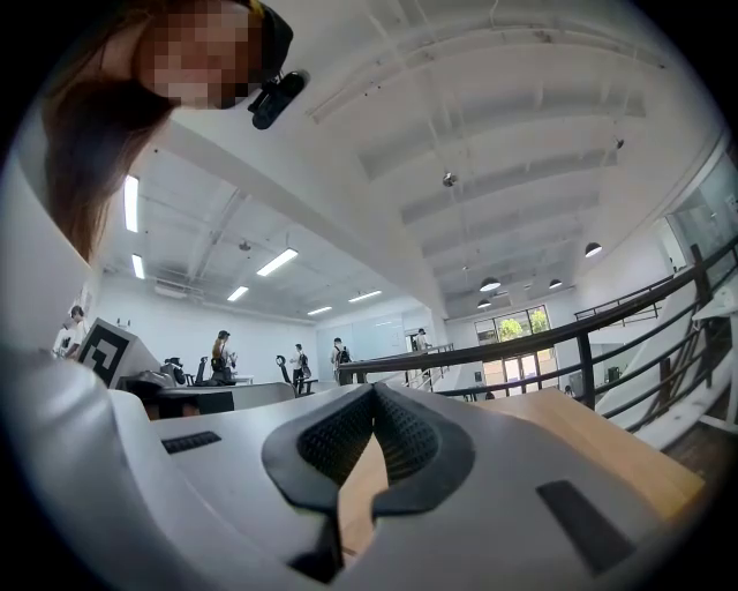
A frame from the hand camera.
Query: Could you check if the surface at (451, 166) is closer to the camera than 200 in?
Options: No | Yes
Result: Yes
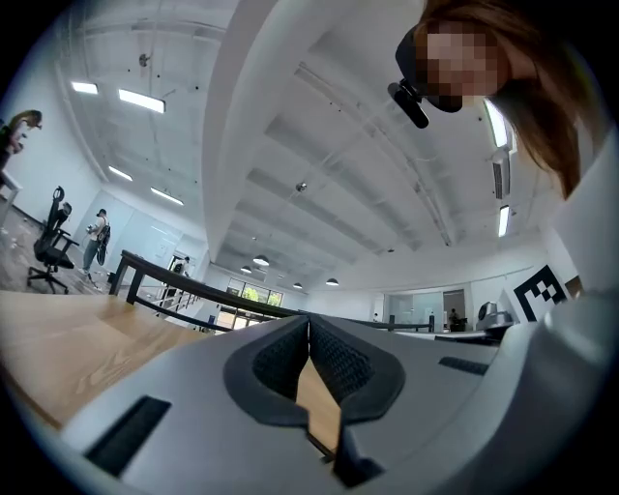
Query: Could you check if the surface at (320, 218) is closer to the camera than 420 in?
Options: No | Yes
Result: Yes
